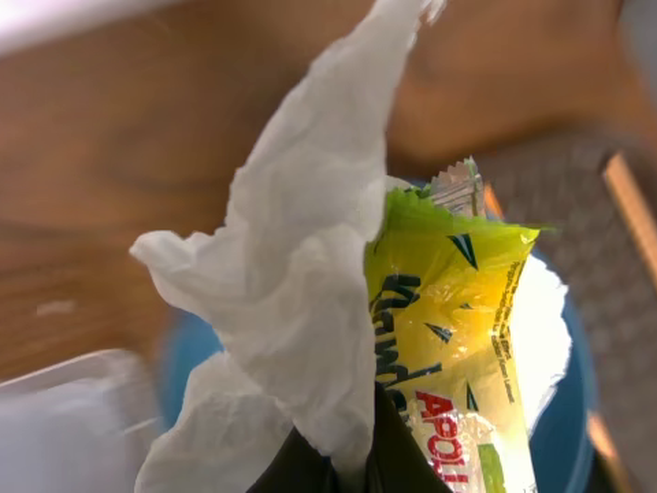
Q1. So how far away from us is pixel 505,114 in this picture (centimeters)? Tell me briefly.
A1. 28.5 cm or so.

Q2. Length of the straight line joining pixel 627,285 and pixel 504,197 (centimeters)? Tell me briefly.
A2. Roughly 9.3 cm in a straight line.

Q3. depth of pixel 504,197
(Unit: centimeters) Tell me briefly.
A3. Approximately 27.5 cm.

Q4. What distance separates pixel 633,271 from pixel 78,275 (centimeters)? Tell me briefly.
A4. Around 33.9 cm.

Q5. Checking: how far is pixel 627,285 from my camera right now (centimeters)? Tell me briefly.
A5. About 26.7 cm from the camera.

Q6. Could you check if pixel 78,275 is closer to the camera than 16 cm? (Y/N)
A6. N

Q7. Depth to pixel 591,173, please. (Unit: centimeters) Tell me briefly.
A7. That's 27.8 cm.

